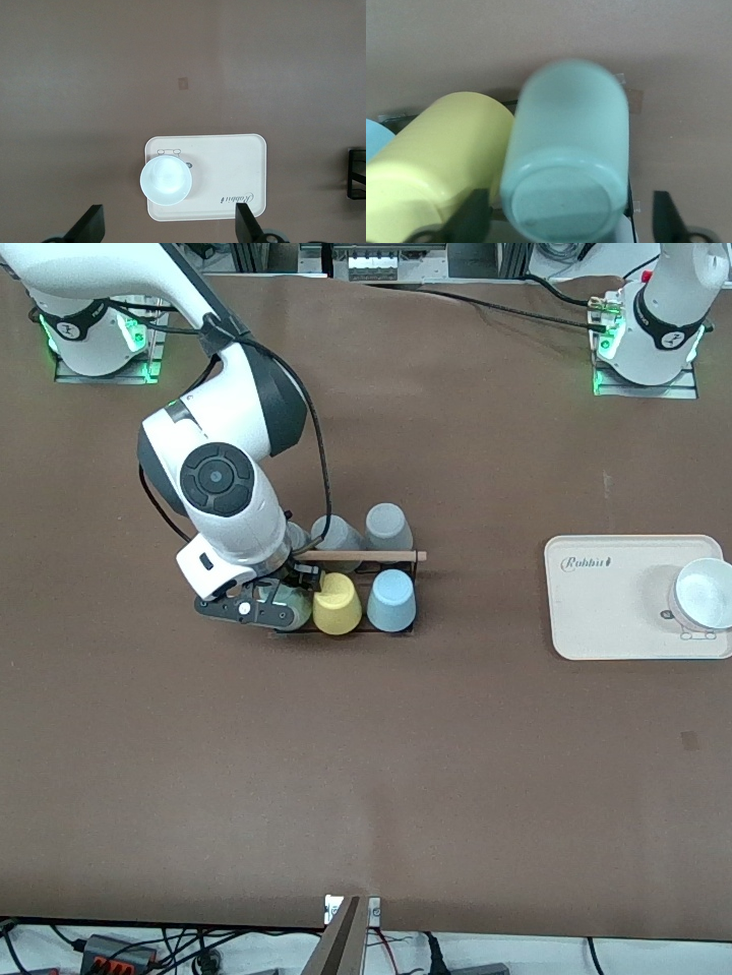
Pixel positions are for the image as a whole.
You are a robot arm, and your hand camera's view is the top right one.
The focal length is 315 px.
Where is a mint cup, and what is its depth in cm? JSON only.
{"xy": [568, 151], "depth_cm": 13.5}
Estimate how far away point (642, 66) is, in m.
0.288
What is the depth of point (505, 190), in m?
0.140
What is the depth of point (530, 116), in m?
0.162
